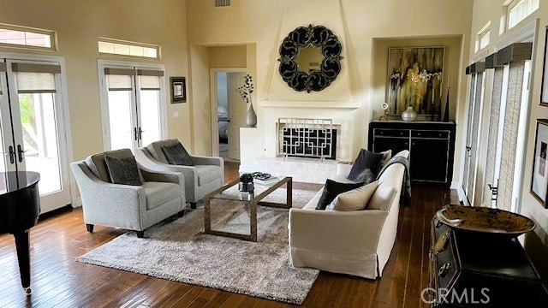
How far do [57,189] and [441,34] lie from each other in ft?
20.7

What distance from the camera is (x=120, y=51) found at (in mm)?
6629

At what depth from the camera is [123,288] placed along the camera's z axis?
3383 mm

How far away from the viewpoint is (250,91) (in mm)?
8469

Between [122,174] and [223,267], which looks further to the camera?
[122,174]

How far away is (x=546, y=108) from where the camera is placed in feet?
7.34

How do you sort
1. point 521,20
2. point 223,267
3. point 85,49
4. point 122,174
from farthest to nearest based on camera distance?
point 85,49
point 122,174
point 223,267
point 521,20

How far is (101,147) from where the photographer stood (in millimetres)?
6227

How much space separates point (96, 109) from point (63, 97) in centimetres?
61

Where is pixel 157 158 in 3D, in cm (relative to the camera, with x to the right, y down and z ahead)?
(-166, 7, 566)

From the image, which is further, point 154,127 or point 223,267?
point 154,127

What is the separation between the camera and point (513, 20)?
347 cm

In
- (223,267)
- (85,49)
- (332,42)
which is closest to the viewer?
(223,267)

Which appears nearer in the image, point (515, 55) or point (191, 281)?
point (515, 55)

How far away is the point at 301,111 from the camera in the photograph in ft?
24.1

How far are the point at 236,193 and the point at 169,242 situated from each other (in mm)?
941

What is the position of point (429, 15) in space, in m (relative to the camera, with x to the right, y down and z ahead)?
(2.53, -2.25, 6.45)

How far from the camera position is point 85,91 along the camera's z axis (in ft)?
19.2

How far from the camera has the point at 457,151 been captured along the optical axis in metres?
6.67

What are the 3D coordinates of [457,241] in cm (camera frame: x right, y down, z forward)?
(102, 49, 220)

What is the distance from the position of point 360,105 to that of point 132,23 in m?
4.14

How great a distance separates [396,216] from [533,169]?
2.07 metres

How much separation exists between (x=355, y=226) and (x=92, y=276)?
2397 mm
